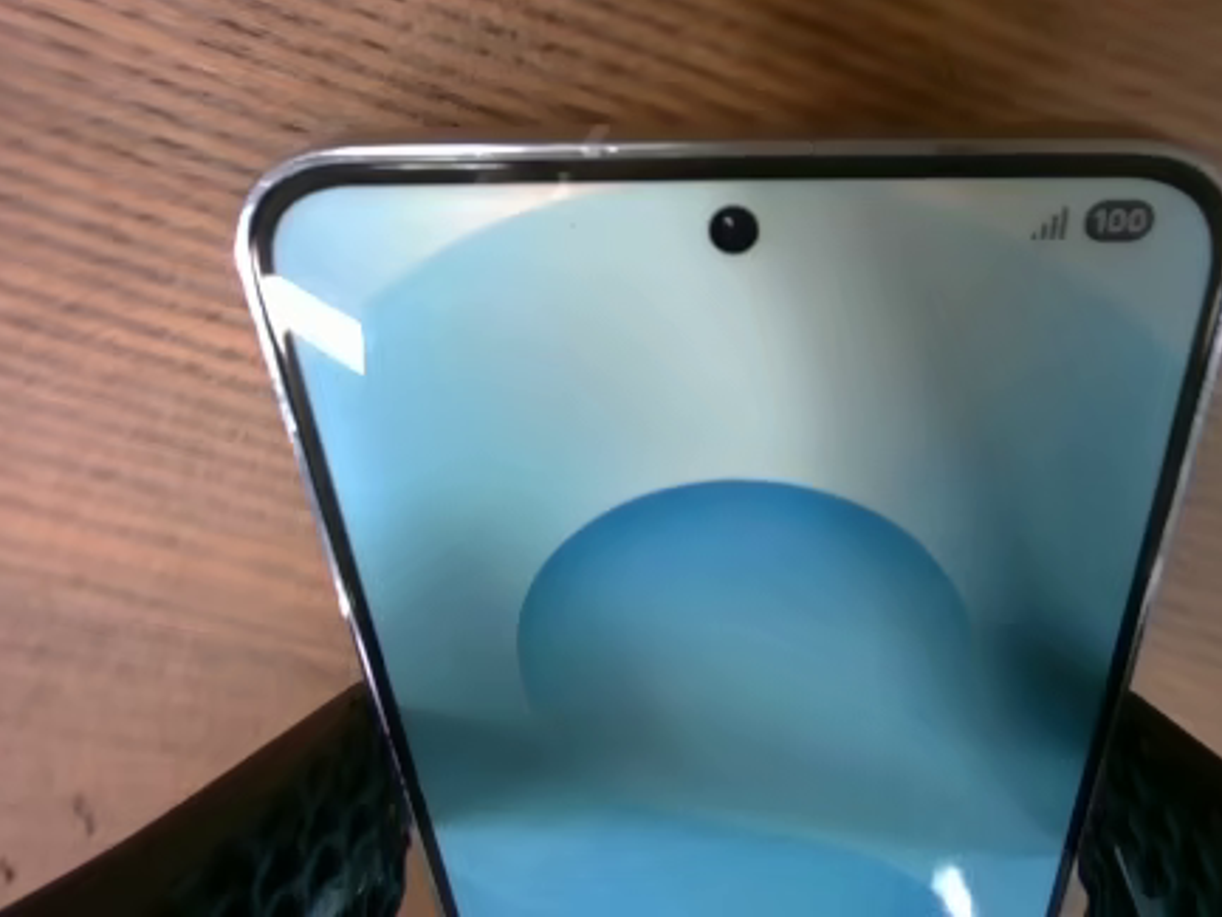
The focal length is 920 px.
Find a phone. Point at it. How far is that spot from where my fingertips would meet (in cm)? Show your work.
Where the fingertips would meet: at (737, 735), depth ≈ 9.5 cm
Phone: at (740, 404), depth ≈ 7.0 cm
Ahead = object depth - fingertip depth = 7.0 - 9.5 = -2.5 cm
Right of the fingertips ≈ 0.1 cm
Down from the fingertips ≈ -3.4 cm
Distance = √(ahead² + right² + down²) = √((-2.5)² + 0.1² + (-3.4)²) = 4.2 cm
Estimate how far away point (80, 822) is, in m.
0.11
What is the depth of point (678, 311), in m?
0.07
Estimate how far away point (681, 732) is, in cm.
8.6
